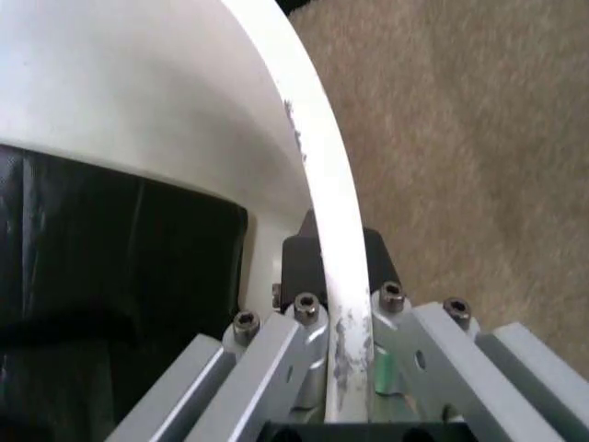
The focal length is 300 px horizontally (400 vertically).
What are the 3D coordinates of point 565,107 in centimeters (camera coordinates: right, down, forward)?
(29.5, -9.4, 32.1)

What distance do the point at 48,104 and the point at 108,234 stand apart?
0.227ft

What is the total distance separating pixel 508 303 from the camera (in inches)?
12.08

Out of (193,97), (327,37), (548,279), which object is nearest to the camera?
(193,97)

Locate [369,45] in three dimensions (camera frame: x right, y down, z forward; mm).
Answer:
(102, -175, 392)

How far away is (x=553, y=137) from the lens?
1.051 feet

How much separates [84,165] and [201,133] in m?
0.089

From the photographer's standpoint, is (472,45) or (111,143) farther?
(472,45)

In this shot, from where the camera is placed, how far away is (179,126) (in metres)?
0.187

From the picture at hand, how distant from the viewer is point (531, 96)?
0.332 meters

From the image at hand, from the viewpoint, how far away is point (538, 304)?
29.9 cm

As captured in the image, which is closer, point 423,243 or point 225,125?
point 225,125

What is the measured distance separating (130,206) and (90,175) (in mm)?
30

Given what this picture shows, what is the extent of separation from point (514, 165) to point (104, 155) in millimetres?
392

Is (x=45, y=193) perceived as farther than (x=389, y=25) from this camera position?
No

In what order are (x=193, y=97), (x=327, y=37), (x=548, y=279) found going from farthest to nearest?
1. (x=327, y=37)
2. (x=548, y=279)
3. (x=193, y=97)

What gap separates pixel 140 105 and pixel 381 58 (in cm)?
30.9

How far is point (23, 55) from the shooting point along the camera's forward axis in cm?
16.8

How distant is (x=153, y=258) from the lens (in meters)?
0.214

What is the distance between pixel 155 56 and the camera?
0.161 m

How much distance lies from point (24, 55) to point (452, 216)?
0.376 metres

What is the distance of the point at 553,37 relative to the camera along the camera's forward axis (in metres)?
0.335

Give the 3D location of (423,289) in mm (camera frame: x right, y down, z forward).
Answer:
(145, 54, 329)
